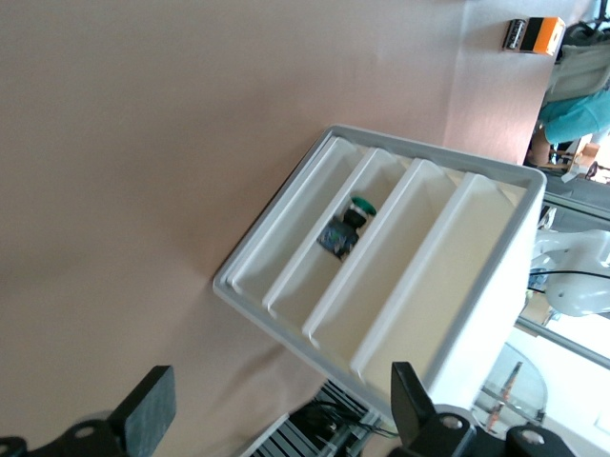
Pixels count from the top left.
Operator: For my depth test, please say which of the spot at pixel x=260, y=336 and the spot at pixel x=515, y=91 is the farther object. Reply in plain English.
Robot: The spot at pixel x=515, y=91 is more distant.
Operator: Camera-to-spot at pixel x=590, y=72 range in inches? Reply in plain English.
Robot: I'd say 66.6 inches.
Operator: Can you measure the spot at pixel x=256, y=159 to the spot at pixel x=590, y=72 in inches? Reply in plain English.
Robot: About 76.9 inches apart.
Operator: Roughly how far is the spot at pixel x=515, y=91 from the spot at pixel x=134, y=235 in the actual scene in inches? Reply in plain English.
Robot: Looks like 44.5 inches.
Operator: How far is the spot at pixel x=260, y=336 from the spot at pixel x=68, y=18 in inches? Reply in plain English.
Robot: That's roughly 19.0 inches.
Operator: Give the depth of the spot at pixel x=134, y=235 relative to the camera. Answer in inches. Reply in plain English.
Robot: Somewhere near 15.0 inches.
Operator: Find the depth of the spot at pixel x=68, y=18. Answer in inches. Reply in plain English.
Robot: I'd say 10.8 inches.
